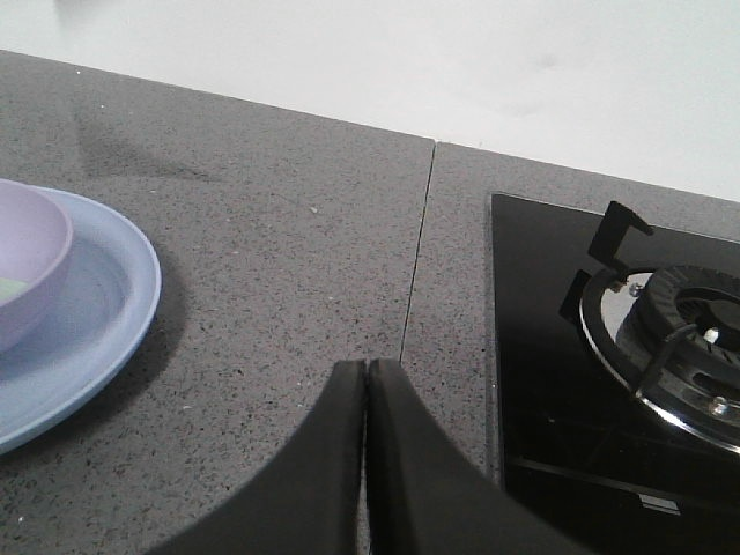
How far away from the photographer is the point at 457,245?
44.9 centimetres

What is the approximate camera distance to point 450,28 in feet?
1.756

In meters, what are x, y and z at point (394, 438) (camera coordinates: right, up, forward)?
(0.003, -0.027, 0.086)

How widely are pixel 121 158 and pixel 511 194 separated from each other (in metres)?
0.336

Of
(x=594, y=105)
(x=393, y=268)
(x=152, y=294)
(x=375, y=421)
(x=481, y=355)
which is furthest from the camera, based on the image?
(x=594, y=105)

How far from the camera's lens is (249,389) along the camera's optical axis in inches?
12.17

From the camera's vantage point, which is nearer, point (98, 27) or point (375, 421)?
point (375, 421)

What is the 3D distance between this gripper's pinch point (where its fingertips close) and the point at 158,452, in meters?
0.192

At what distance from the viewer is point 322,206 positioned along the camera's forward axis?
467 millimetres

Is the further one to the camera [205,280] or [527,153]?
[527,153]

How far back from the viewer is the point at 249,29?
0.568 metres

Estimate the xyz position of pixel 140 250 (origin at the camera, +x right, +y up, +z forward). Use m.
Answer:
(-0.139, 0.006, 0.349)

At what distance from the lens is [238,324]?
347 mm

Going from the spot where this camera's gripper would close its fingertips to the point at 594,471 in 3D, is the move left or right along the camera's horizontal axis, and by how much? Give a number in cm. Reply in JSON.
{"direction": "right", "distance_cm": 11.2}

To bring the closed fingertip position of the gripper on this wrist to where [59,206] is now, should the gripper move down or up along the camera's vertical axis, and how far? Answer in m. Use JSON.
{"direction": "up", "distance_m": 0.059}

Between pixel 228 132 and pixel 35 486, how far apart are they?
0.367 meters

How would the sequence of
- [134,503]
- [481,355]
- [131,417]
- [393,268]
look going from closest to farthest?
[134,503], [131,417], [481,355], [393,268]

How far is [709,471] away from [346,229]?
27.5 cm

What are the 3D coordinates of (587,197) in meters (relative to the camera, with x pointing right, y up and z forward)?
(0.202, 0.059, 0.543)

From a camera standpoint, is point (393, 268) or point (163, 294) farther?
point (393, 268)

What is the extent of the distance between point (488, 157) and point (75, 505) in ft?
1.523

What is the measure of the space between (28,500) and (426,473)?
0.783 ft

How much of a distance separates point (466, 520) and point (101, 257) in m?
0.342

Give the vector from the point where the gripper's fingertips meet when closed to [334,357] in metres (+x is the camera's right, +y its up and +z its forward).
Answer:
(-0.022, -0.027, 0.216)

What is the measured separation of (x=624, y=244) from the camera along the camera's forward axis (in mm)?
449

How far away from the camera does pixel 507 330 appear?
1.212 feet

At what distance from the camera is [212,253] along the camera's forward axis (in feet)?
1.305
